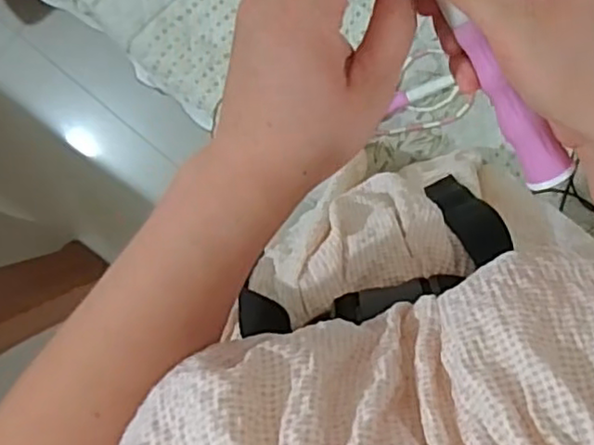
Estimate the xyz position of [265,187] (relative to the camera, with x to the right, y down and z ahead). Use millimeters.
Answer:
(-11, -15, 271)

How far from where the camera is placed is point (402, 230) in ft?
1.368

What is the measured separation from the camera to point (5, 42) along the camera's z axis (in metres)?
1.447

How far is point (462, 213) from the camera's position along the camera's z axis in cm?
43.2

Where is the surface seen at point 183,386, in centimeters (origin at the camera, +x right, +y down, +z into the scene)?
(-4.1, 6.3, 27.2)

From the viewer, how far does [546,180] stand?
10.91 inches

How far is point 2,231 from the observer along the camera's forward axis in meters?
1.545

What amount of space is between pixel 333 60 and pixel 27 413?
200 mm

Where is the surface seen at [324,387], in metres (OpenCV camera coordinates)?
(0.013, 0.064, 0.262)

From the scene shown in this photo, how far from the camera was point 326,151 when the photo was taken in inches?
10.44

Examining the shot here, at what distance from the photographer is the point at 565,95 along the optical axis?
0.229 m

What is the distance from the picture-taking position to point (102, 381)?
295 millimetres

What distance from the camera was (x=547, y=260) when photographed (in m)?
0.284
